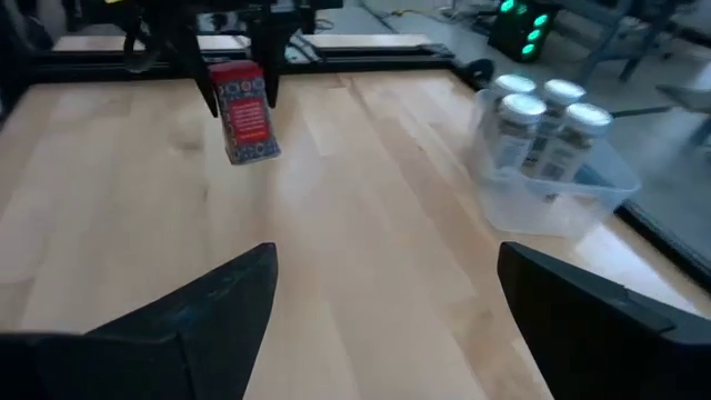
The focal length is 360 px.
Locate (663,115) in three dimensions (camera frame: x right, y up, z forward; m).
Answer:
(2.406, 0.679, 2.786)

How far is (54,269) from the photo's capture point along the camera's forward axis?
31.4 cm

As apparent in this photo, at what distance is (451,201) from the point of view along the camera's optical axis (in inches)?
17.20

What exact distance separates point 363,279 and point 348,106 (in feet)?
1.08

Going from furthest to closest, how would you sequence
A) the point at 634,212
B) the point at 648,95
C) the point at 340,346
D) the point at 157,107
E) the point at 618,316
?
the point at 648,95 → the point at 157,107 → the point at 634,212 → the point at 340,346 → the point at 618,316

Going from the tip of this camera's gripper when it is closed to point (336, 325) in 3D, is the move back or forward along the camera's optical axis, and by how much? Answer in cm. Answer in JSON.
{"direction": "forward", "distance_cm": 19.6}

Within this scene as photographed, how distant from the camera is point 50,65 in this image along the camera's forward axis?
0.55 meters

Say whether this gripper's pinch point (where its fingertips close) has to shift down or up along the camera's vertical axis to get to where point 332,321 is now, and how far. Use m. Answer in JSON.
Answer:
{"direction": "down", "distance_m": 0.083}

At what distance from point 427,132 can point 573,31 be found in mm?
3869

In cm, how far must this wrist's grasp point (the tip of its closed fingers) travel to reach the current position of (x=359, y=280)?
23.8

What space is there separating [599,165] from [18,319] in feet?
1.99

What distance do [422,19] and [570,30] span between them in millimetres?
1439

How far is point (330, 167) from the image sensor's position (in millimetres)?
461

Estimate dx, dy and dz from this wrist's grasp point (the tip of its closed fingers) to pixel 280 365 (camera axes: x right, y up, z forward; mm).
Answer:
(-67, -106, 167)

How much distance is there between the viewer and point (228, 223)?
37.4cm

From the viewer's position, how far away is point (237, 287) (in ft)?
0.26

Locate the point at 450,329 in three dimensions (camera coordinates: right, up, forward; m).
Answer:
(0.084, -0.111, 0.314)

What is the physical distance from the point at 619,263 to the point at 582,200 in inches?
3.50

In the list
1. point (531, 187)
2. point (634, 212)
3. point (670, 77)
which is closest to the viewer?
point (531, 187)

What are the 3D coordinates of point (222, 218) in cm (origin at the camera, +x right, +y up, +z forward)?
(-13.7, -1.7, 37.8)

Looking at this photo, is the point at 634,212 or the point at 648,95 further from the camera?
the point at 648,95

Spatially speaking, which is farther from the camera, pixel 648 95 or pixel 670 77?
pixel 670 77

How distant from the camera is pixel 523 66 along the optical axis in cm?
318.9

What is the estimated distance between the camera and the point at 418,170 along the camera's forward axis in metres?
0.47

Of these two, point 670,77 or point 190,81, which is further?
point 670,77

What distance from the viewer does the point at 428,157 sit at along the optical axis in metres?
0.50

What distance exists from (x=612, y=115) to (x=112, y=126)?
319.6cm
